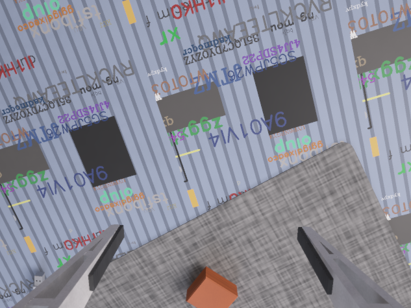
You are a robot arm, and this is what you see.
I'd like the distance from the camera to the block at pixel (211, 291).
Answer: 29.7cm
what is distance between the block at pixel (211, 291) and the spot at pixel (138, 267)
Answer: 7.9cm
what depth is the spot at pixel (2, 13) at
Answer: 25.9cm
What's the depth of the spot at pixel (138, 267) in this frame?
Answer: 31.4cm
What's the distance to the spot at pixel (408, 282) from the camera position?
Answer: 31.1cm
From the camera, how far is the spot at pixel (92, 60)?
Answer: 26.6cm
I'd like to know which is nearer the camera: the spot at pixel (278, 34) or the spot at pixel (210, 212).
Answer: the spot at pixel (278, 34)
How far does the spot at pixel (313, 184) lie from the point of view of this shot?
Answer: 28.8cm
